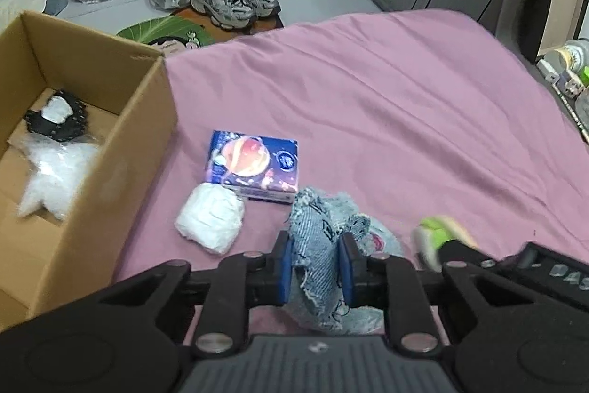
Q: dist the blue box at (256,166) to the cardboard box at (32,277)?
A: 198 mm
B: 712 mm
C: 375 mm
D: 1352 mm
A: A
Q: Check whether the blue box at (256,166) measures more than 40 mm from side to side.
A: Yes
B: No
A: A
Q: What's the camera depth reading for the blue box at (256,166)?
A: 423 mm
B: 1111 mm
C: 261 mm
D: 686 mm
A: C
